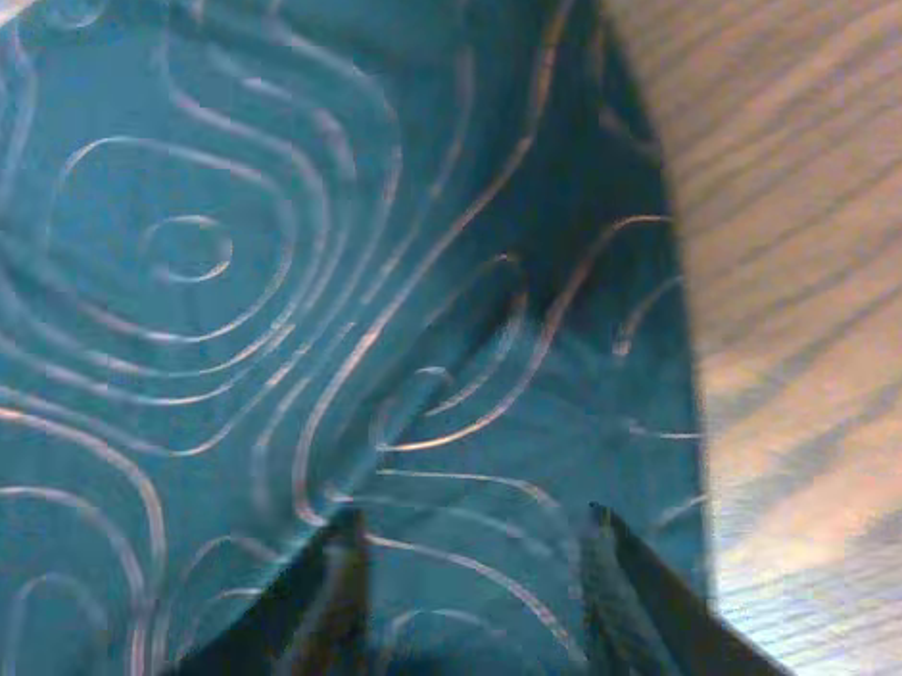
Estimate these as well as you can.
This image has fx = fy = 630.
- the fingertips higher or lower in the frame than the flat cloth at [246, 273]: Lower
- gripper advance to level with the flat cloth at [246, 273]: 10.4 centimeters
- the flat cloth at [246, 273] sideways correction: Left by 6.8 centimeters
